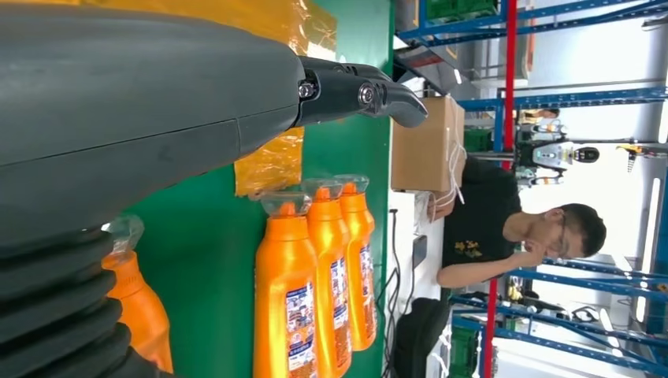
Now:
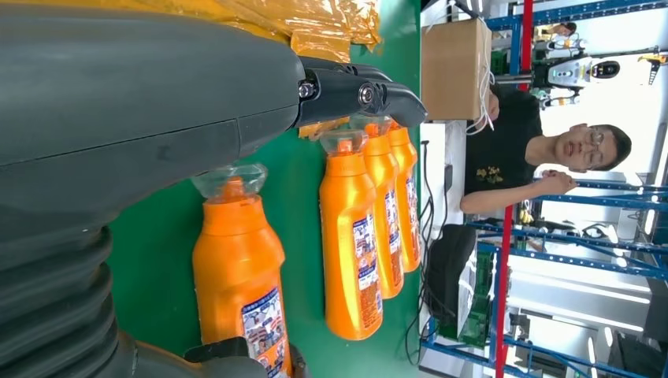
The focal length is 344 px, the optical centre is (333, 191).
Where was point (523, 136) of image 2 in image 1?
[502, 212]
